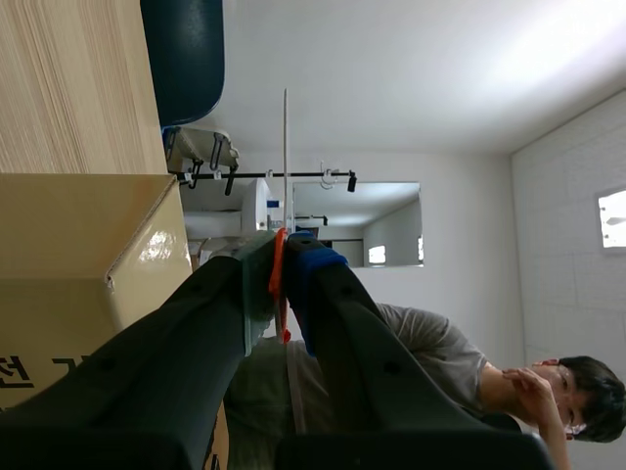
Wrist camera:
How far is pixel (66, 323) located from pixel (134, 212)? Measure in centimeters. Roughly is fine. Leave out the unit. 6
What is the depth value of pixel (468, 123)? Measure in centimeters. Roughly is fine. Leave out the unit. 218
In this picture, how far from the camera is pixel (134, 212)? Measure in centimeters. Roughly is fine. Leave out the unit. 18
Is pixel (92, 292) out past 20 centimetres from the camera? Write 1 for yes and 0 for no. 0
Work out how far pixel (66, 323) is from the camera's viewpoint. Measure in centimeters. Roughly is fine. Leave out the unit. 15
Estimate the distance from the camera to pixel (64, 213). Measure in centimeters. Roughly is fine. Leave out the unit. 18
